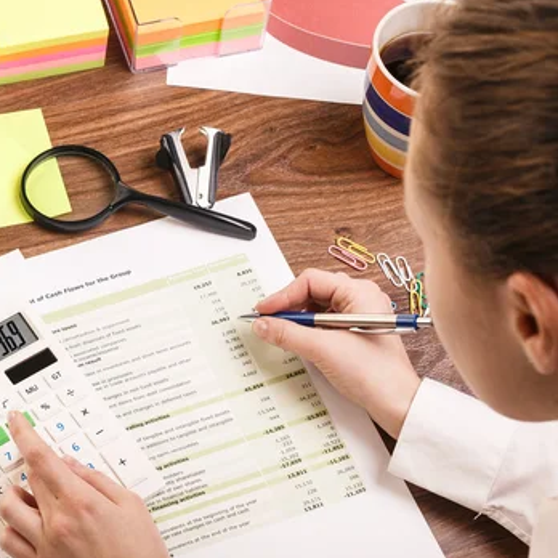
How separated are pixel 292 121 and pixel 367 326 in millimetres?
240

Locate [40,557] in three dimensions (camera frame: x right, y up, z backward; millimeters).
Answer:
(-169, -198, -802)

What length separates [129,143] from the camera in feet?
3.35

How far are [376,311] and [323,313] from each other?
0.14 ft

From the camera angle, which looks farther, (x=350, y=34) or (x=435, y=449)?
(x=350, y=34)

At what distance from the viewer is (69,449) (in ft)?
2.81

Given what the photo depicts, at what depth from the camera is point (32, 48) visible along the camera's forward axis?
101cm

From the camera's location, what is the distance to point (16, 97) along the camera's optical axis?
1023 millimetres

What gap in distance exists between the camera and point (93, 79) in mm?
1051

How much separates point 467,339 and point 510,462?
24cm

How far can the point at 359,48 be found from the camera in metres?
1.11

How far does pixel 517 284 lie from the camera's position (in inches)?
24.2

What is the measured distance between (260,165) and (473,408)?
0.29 metres

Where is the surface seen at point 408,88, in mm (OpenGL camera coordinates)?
(107, 158, -978)

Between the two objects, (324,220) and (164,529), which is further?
(324,220)

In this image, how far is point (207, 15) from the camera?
3.45 ft

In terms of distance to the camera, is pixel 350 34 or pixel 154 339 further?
pixel 350 34

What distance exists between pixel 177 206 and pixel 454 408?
0.94 ft

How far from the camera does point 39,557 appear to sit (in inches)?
31.6

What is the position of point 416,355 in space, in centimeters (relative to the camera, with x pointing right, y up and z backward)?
(12, -6, -98)

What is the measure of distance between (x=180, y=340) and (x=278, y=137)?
234mm
